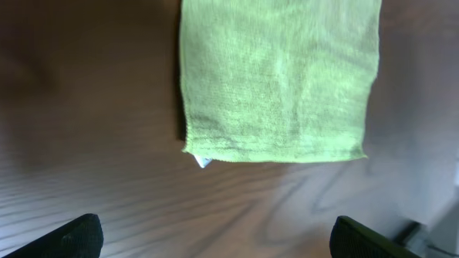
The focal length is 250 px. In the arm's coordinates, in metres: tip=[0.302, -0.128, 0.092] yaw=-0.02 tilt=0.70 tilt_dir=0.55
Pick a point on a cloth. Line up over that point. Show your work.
Cloth: pixel (279, 55)
Where the gripper would land: (126, 173)
Error right in the image ≈ 0.153 m
Error up in the image ≈ 0.103 m
Image right, in the arm's axes = (cos(yaw), sin(yaw)) = (cos(-0.02), sin(-0.02)) = (1.000, -0.020)
Image up, in the arm's axes = (-sin(yaw), cos(yaw)) = (0.020, 1.000)
Move = error right × image right + error up × image up = 0.153 × (1.000, -0.020) + 0.103 × (0.020, 1.000) = (0.155, 0.100) m
Target = tip + move = (0.302, -0.128) + (0.155, 0.100) = (0.457, -0.028) m
Length of the move = √(0.155² + 0.100²) = 0.184 m
Lined up to begin with (within 0.02 m)? 0.184 ≥ 0.02, so no
